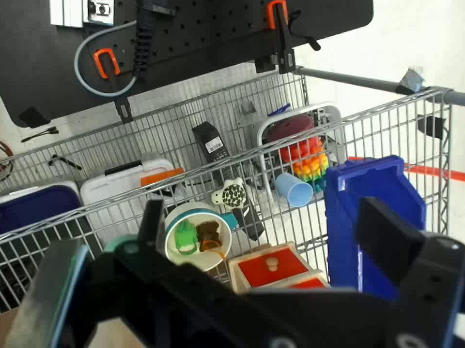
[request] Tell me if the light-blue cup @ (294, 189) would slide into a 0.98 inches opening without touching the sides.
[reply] no
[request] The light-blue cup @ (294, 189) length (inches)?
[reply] 3.1 inches
